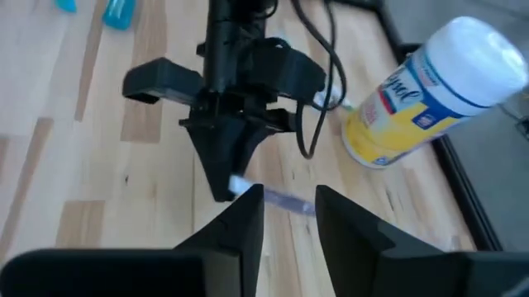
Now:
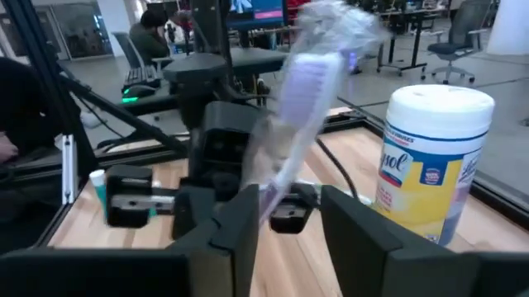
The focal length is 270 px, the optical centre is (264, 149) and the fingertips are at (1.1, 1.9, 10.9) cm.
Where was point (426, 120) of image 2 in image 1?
[464, 74]
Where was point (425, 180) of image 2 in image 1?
[417, 120]
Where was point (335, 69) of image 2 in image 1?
out of view
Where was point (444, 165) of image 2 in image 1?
[441, 117]
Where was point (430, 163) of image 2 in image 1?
[432, 110]
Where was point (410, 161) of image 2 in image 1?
[418, 100]
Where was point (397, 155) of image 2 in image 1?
[410, 88]
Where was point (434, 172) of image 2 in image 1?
[429, 119]
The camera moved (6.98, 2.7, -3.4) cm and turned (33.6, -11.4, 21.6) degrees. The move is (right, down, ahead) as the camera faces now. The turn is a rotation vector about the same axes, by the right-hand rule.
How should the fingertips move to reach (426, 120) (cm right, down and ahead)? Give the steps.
Match in image 1: (464, 74)
Lens distortion: small
With the camera's turn undone = (464, 74) rotated by (-33.6, 11.4, -21.6) degrees = (524, 146)
Parallax in x = 524 - 426 = 98 px
Pixels from centre = 524 - 264 = 260 px
Depth = (focal length × move right - pixels from centre × move ahead) / parallax = (270 × 6.98 - 260 × (-3.4)) / 98 = (1884.6 - (-884)) / 98 = 2768.6 / 98 = 28.3 cm
Right of the camera ≈ 17.3 cm
Down from the camera ≈ -3.1 cm
From the fingertips = (right, down, depth) - fingertips = (17.3, -3.1, 28.3) - (1.1, 1.9, 10.9) = (16.2, -5.0, 17.4) cm
Is that point where the fingertips would close? no
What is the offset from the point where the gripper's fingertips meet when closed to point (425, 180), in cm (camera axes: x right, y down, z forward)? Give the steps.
Match in image 1: (417, 120)
Lens distortion: small
With the camera's turn undone = (417, 120) rotated by (-33.6, 11.4, -21.6) degrees = (514, 211)
Parallax in x = 514 - 425 = 89 px
Pixels from centre = 514 - 264 = 250 px
Depth = (focal length × move right - pixels from centre × move ahead) / parallax = (270 × 6.98 - 250 × (-3.4)) / 89 = (1884.6 - (-850)) / 89 = 2734.6 / 89 = 30.7 cm
Right of the camera ≈ 18.5 cm
Down from the camera ≈ 3.5 cm
From the fingertips = (right, down, depth) - fingertips = (18.5, 3.5, 30.7) - (1.1, 1.9, 10.9) = (17.4, 1.6, 19.8) cm
Is that point where the fingertips would close? no
